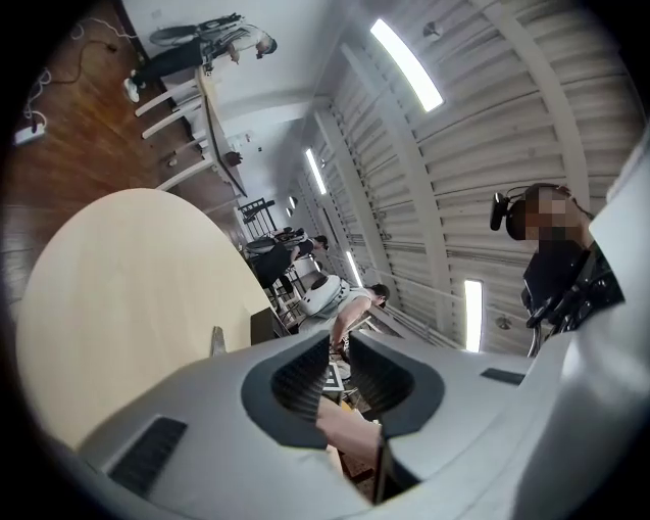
(1) From the camera, how far is the point at 411,256?
Solution: 8.6 ft.
(2) From the camera, how far is the point at 333,270?
Solution: 13.9 ft.
(3) From the camera, how far is the point at 426,313?
Solution: 9.0 ft.
(4) From the camera, how far is the point at 403,266?
Solution: 9.6 ft.
(5) From the camera, how far is the point at 366,168?
Solution: 8.5 ft.
